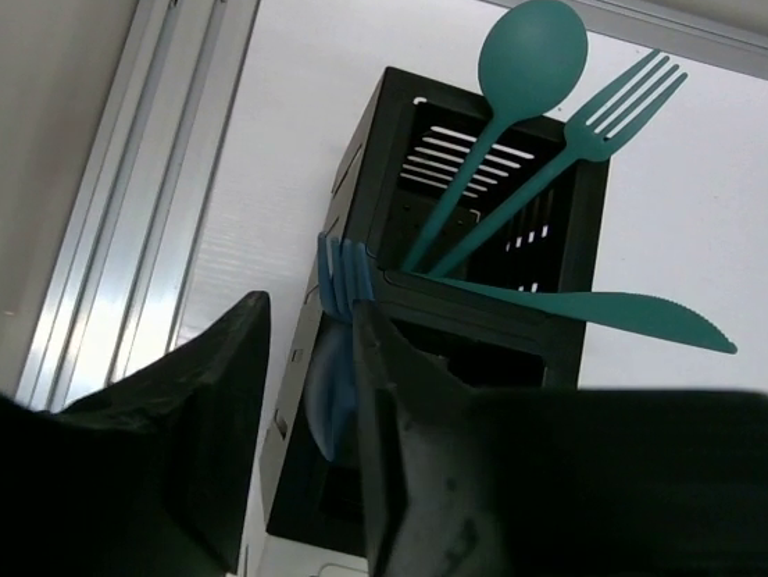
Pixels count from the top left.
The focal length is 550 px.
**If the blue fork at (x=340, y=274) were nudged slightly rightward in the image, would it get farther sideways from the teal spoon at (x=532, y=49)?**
no

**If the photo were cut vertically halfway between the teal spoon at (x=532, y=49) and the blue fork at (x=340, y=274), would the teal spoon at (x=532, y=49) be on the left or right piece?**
right

